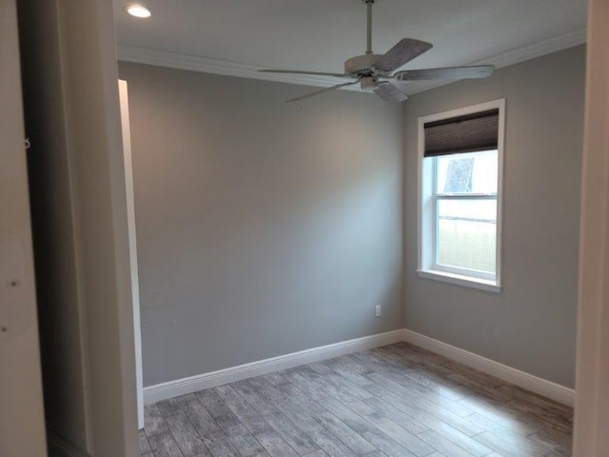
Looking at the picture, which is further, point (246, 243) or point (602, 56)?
point (246, 243)

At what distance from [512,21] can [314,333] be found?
302 cm

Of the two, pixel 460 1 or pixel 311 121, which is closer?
pixel 460 1

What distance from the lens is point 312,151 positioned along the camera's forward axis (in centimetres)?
386

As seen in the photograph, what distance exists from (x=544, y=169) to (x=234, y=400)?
3.04 m

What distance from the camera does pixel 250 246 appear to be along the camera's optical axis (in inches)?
141

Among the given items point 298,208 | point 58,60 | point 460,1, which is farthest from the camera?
point 298,208

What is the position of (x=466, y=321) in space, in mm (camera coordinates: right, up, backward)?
(1536, -878, -3834)

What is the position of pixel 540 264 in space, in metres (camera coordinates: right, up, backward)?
(1.87, -0.28, -3.22)

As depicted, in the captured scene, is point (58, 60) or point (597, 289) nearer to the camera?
point (58, 60)

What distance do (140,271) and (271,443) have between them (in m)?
1.58

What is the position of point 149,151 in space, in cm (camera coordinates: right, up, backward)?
(-119, 59, -311)

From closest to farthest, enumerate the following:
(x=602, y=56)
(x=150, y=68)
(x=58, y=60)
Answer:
(x=58, y=60) → (x=602, y=56) → (x=150, y=68)

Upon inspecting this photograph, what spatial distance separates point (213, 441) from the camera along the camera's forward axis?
8.87 ft

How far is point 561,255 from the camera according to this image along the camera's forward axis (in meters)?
3.06

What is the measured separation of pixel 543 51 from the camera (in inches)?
121

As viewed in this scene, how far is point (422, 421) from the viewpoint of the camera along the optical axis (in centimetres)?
291

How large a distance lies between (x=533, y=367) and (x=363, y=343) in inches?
62.0

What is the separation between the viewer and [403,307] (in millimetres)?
4527

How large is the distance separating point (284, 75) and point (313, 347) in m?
2.57

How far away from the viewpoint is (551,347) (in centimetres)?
318

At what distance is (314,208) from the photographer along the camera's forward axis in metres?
3.91

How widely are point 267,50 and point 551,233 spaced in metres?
2.59
